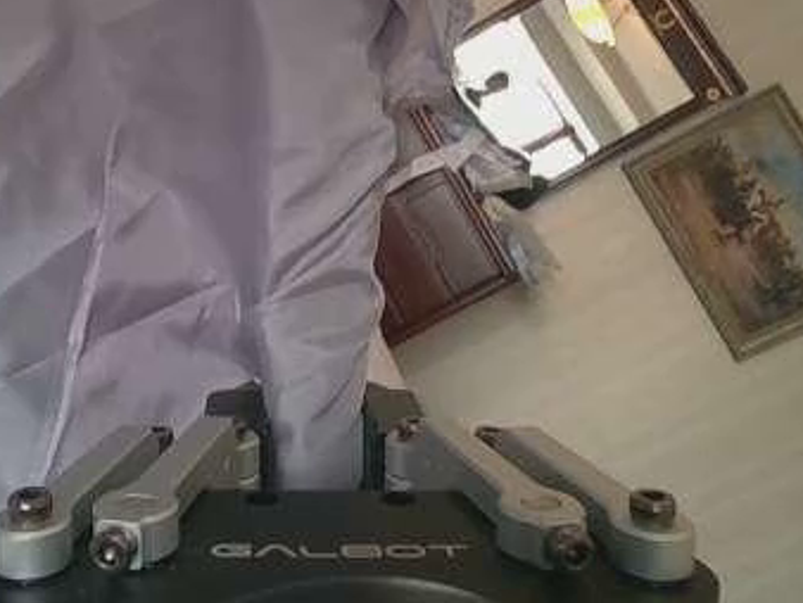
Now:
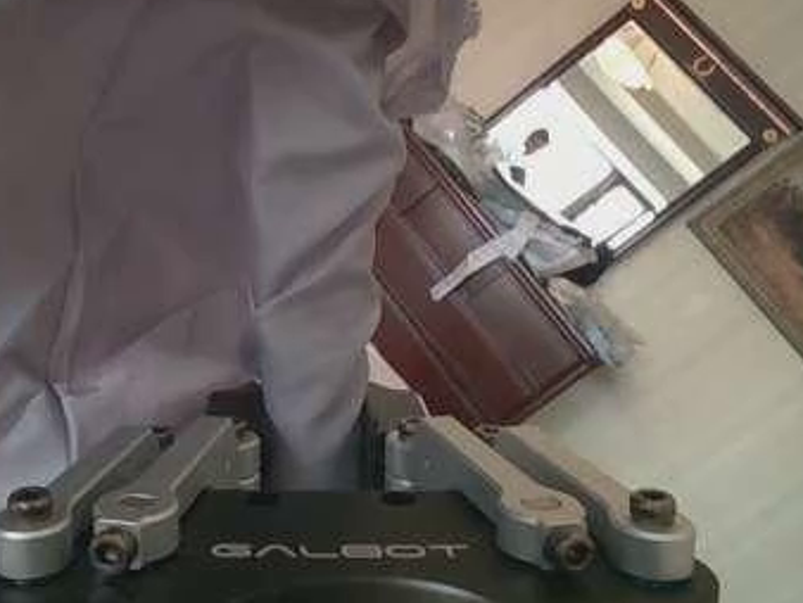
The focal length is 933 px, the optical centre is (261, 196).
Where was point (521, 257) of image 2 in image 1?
[461, 170]
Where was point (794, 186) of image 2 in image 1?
[725, 145]
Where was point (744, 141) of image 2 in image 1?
[688, 96]
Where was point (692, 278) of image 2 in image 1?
[617, 218]
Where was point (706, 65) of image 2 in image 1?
[667, 18]
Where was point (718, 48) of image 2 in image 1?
[681, 4]
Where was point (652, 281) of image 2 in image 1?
[579, 215]
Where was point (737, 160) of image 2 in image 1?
[678, 112]
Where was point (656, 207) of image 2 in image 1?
[595, 147]
